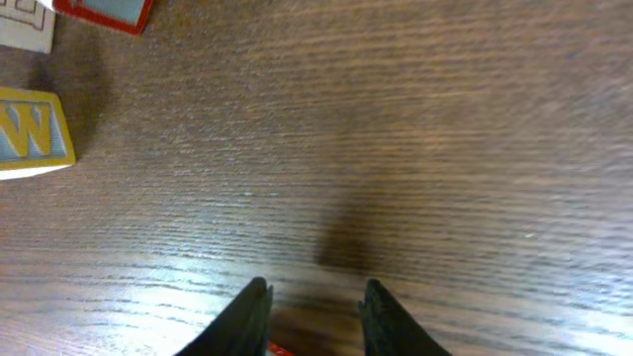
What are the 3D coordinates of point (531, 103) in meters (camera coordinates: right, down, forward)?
(0.057, -0.019, 0.083)

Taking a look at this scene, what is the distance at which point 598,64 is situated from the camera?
3.05 inches

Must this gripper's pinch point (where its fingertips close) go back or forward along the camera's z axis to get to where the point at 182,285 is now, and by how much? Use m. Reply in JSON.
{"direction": "forward", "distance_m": 0.033}

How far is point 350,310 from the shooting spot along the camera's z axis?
10.7cm

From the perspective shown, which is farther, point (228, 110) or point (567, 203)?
point (228, 110)

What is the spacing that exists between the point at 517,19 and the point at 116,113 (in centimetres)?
14.0

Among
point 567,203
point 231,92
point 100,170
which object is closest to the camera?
point 567,203

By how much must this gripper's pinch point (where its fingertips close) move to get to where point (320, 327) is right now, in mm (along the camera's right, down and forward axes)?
(3, 18, 16)

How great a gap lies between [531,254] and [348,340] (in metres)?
0.063

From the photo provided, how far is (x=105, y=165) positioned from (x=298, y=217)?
0.285ft

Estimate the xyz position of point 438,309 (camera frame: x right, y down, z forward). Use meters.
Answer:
(0.038, 0.040, 0.097)

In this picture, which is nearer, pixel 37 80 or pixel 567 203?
pixel 567 203

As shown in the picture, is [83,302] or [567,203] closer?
[567,203]

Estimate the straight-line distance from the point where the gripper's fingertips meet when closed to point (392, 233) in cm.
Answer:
3.0

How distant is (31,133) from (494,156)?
0.526ft

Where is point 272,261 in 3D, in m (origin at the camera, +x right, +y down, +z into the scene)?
(-0.015, 0.030, 0.113)

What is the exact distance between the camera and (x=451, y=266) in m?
0.095

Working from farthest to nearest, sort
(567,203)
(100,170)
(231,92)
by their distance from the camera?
1. (100,170)
2. (231,92)
3. (567,203)

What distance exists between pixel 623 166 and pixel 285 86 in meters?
0.093

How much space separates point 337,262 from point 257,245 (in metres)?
0.030

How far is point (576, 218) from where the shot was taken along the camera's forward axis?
83mm

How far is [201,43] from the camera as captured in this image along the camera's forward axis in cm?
11.1

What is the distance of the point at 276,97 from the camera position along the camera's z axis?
0.105m

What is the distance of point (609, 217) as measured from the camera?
8.1cm

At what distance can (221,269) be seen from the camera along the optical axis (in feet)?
0.397

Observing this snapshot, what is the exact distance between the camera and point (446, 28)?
87 mm

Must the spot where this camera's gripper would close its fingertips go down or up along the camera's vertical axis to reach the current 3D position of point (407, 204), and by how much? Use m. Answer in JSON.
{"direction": "up", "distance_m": 0.027}
